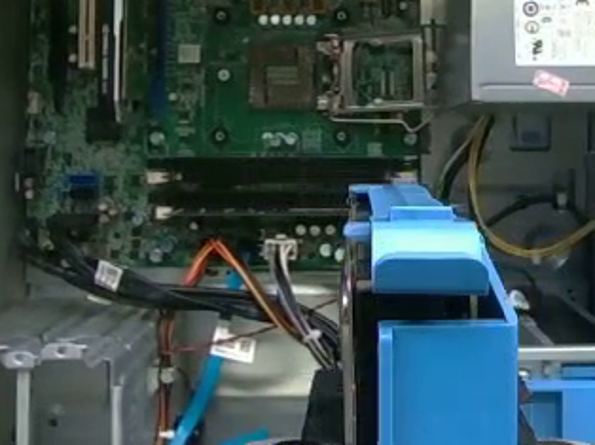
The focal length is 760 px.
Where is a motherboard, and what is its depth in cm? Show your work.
Pixel: (230, 71)
Endpoints: (31, 66), (427, 82)
Apparent size = √((427 - 31)² + (82 - 66)²) = 396 px
Real size ≈ 24.4 cm
Distance = focal length · real size / apparent size = 760 · 24.4 / 396 = 46.8 cm
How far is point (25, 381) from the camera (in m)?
0.321
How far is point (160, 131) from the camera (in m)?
0.464
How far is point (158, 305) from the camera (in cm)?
40.1
